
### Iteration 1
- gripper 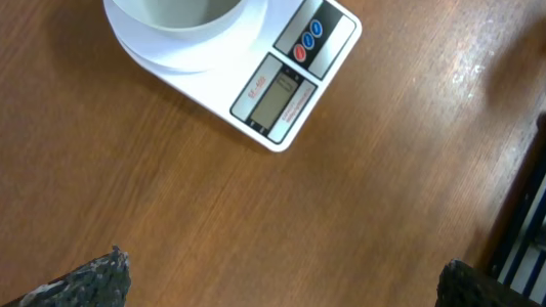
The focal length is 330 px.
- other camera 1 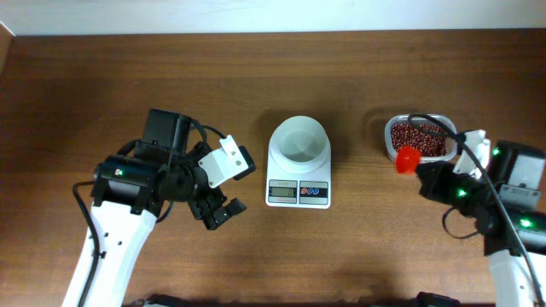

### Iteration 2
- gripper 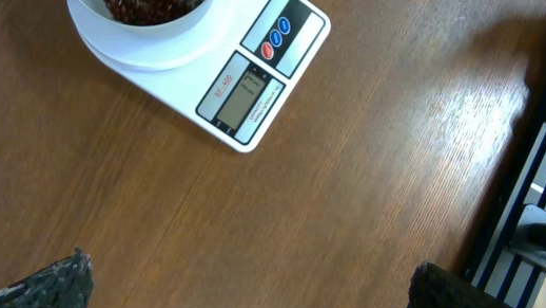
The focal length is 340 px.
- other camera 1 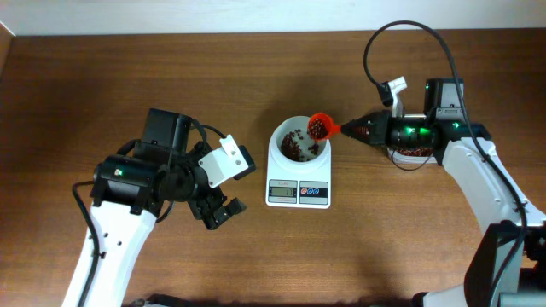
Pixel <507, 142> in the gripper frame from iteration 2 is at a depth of 350 millimeters.
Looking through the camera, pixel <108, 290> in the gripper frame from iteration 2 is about 294 millimeters away.
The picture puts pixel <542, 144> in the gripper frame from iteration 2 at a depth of 335 millimeters.
